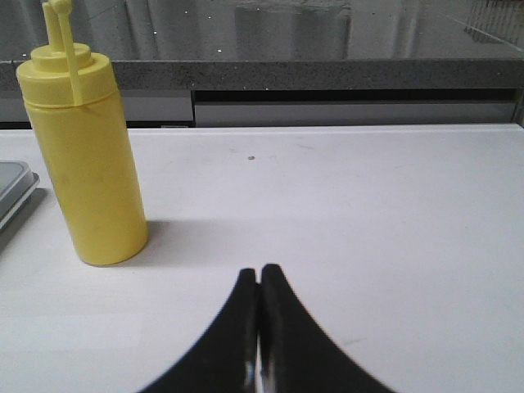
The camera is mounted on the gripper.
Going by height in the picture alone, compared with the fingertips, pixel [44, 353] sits lower.
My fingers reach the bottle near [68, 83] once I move 126 mm to the left, 42 mm up and 166 mm forward.
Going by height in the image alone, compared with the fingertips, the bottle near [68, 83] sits higher.
